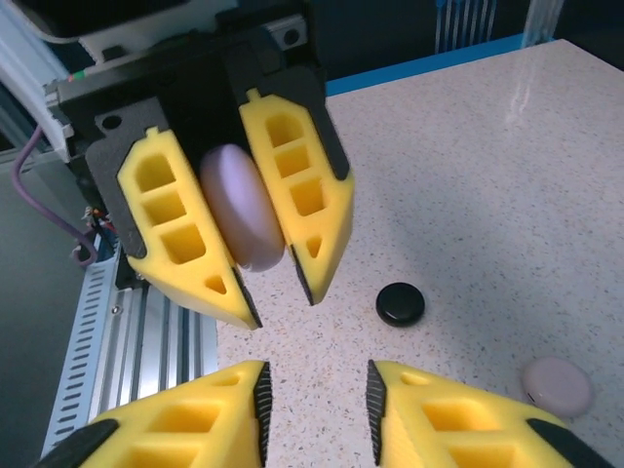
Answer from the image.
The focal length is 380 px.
**Question:** In this picture, how far from the camera is the surface at column 230, row 272? (Unit: centimetres) Answer in a sentence.
**Answer:** It's 10.6 centimetres away.

**Question:** In this picture, how far from the camera is the surface at column 372, row 184? (Unit: centimetres) Answer in a sentence.
**Answer:** It's 53.2 centimetres away.

**Question:** In this picture, how far from the camera is the surface at column 31, row 423? (Unit: centimetres) Answer in a sentence.
**Answer:** It's 37.7 centimetres away.

**Question:** In this picture, how far from the camera is the surface at column 579, row 180? (Unit: centimetres) Answer in a sentence.
**Answer:** It's 48.2 centimetres away.

**Question:** In this picture, how far from the camera is the surface at column 90, row 325? (Unit: centimetres) Answer in a sentence.
**Answer:** It's 44.4 centimetres away.

